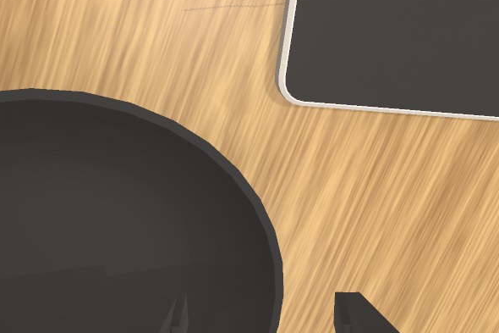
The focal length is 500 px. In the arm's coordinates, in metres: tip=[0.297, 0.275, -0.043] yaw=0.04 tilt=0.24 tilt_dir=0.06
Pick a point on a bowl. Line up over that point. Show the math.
Bowl: at (124, 221)
Spot straight below the gripper: (236, 242)
Error right in the image ≈ -0.039 m
Error up in the image ≈ 0.007 m
Image right, in the arm's axes = (cos(yaw), sin(yaw)) = (cos(0.04), sin(0.04)) = (0.999, 0.040)
Image up, in the arm's axes = (-sin(yaw), cos(yaw)) = (-0.040, 0.999)
Move = error right × image right + error up × image up = -0.039 × (0.999, 0.040) + 0.007 × (-0.040, 0.999) = (-0.039, 0.005) m
Goal = tip + move = (0.297, 0.275) + (-0.039, 0.005) = (0.258, 0.280) m
Distance to move = √((-0.039)² + 0.005²) = 0.039 m
Lined up before the move (within 0.02 m)? 0.039 ≥ 0.02, so no
